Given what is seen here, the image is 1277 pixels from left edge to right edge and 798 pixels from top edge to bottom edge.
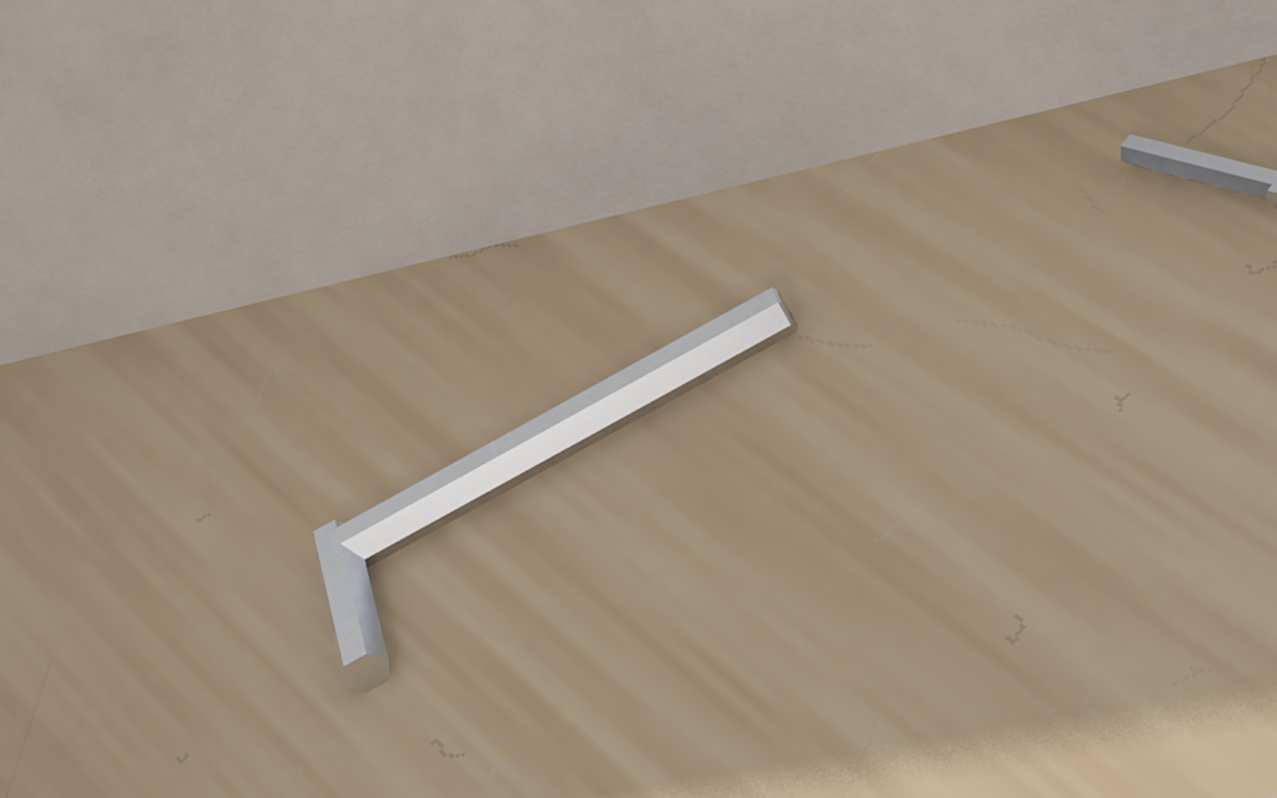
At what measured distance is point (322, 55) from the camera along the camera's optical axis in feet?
1.911

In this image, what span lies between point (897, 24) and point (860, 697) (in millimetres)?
111

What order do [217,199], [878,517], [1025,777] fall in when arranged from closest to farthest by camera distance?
[1025,777] < [878,517] < [217,199]

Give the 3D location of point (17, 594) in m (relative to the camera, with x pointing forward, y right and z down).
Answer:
(0.606, -0.101, 0.032)

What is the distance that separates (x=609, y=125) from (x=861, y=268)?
5.0 cm

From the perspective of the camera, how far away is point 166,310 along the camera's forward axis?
63.5 centimetres

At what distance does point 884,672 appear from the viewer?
504mm

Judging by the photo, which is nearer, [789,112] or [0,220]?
[789,112]

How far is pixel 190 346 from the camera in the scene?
0.630 m

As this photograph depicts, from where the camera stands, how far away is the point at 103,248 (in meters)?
0.625

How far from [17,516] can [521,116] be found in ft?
0.367

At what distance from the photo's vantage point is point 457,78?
58.1cm

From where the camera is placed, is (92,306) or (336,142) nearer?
(336,142)

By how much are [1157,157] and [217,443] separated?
0.164m

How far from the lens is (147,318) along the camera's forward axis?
637mm

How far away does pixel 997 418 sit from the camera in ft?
1.728

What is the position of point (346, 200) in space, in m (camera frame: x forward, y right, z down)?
(0.607, -0.047, -0.032)
